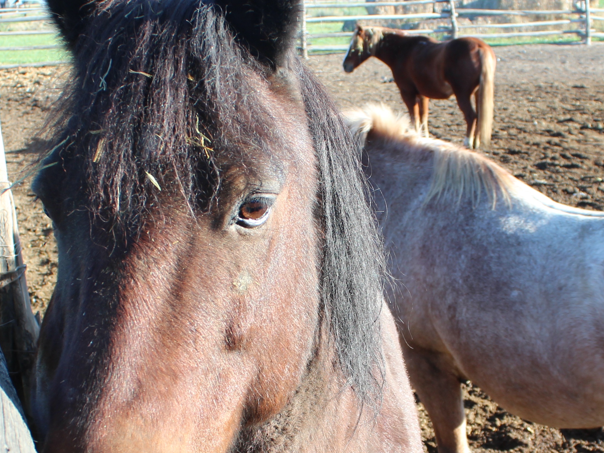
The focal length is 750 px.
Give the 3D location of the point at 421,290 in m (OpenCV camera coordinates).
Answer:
(0.58, 0.31, 3.61)

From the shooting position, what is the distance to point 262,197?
1414mm

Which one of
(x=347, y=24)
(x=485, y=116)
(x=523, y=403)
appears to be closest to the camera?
(x=523, y=403)

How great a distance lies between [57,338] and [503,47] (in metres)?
24.1

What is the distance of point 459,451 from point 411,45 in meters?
11.0

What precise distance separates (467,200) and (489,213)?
0.44ft

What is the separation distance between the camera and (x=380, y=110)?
407 cm

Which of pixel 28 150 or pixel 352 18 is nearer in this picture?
pixel 28 150

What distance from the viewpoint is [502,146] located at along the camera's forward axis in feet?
33.5

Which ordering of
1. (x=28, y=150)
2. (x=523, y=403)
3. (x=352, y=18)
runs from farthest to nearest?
1. (x=352, y=18)
2. (x=523, y=403)
3. (x=28, y=150)

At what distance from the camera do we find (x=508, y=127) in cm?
1160

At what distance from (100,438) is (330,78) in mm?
17771

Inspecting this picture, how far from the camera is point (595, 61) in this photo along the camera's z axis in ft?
64.6

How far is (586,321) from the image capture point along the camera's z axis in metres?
3.04

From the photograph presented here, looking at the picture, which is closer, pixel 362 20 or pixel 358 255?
pixel 358 255

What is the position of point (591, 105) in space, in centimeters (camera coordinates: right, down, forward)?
(491, -200, 1291)

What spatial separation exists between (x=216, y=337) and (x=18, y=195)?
26.8 ft

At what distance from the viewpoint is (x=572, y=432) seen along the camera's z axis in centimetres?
434

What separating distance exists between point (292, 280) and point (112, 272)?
0.39 m

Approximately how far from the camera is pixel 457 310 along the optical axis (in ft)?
11.3

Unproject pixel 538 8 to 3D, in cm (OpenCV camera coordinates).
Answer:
(876, -792, 2873)

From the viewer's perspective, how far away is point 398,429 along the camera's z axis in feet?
7.03

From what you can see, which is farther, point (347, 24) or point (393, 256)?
point (347, 24)
